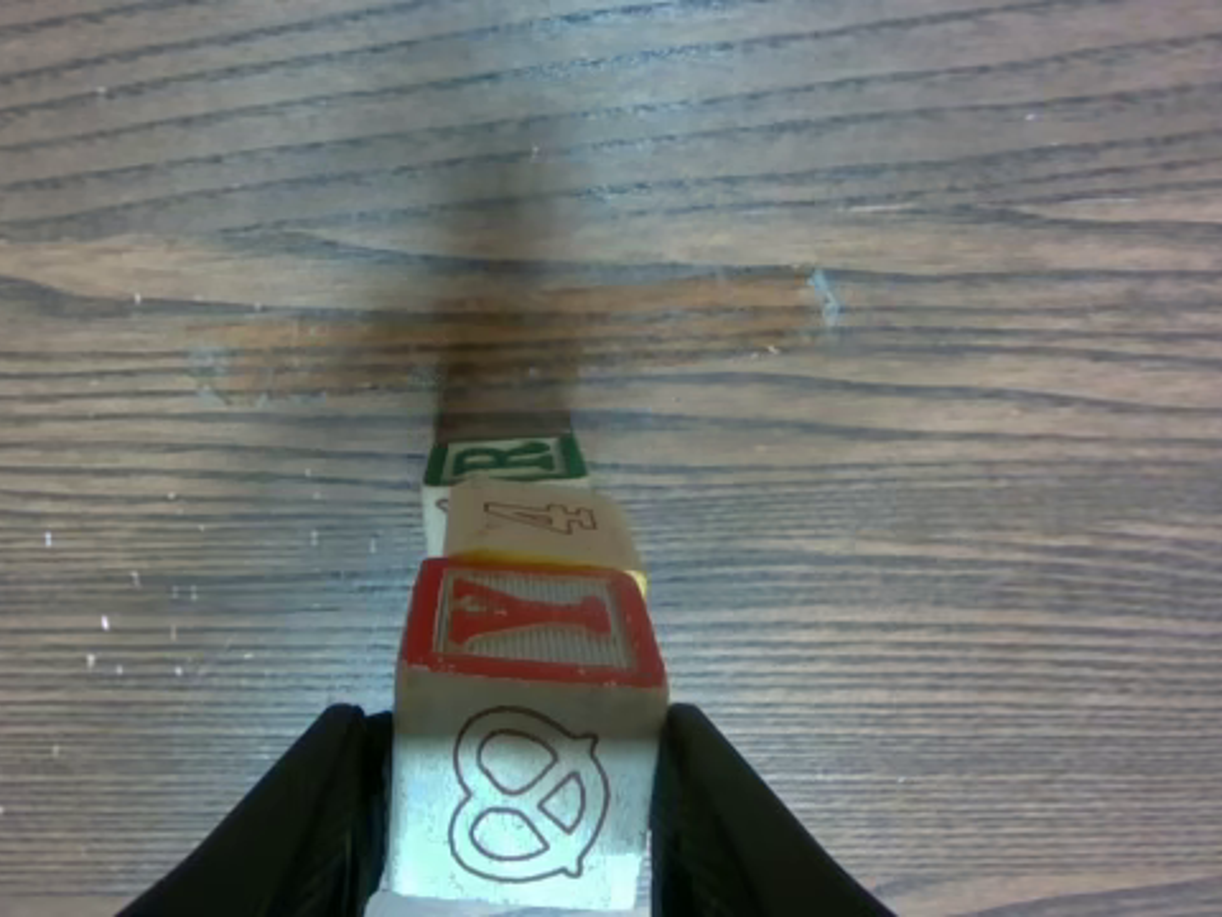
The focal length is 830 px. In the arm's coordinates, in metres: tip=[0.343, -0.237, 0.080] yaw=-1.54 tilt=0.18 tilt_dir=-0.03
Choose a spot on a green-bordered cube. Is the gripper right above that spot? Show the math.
Green-bordered cube: at (543, 459)
Where the gripper would land: (484, 754)
Error right in the image: about 0.011 m
Error up in the image: about 0.015 m
Image right, in the arm's axes = (cos(yaw), sin(yaw)) = (cos(-1.54), sin(-1.54)) = (0.031, -1.000)
Image up, in the arm's axes = (-sin(yaw), cos(yaw)) = (1.000, 0.031)
Move = error right * image right + error up * image up = 0.011 * (0.031, -1.000) + 0.015 * (1.000, 0.031) = (0.015, -0.011) m
Target = tip + move = (0.343, -0.237) + (0.015, -0.011) = (0.358, -0.248) m
Length of the move = sqrt(0.015^2 + (-0.011)^2) = 0.019 m
Lined up (within 0.02 m)? 0.019 < 0.02, so yes
